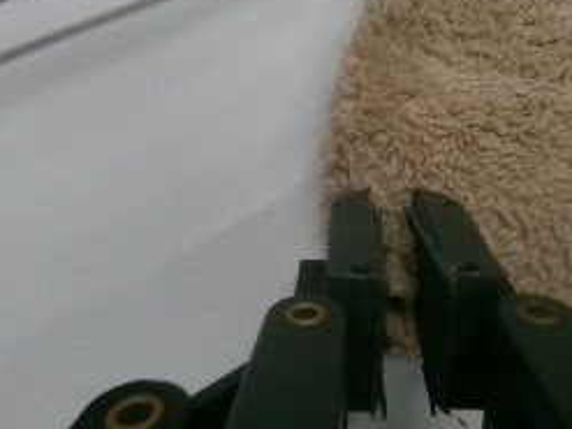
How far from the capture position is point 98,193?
0.12m

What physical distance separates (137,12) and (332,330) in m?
0.11

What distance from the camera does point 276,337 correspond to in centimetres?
6.5

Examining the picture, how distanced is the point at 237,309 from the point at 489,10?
90 mm

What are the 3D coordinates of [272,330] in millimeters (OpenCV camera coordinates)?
(-2, 15, 66)

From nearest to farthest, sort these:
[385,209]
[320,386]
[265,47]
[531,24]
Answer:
[320,386] → [385,209] → [531,24] → [265,47]

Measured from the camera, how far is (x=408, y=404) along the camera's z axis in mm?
101

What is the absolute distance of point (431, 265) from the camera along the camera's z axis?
0.254 ft

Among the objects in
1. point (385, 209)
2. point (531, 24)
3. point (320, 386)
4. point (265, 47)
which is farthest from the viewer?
point (265, 47)

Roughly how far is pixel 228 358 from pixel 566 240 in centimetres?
6.9

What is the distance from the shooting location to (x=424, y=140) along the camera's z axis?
9.5 cm

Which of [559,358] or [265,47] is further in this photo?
[265,47]

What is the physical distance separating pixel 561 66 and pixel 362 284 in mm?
75

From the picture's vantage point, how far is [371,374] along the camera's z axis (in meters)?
0.07

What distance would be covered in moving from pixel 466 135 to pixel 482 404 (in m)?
0.05

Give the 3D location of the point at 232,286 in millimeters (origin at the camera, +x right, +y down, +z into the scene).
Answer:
(-11, 15, 109)

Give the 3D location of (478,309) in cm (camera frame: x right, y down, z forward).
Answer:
(2.7, 1.4, 6.9)

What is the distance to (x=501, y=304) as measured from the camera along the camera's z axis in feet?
0.22

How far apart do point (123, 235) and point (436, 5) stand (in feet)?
0.28

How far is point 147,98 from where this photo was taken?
5.04 inches

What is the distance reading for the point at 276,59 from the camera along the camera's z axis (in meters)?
0.14

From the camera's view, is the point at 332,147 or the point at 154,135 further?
the point at 154,135
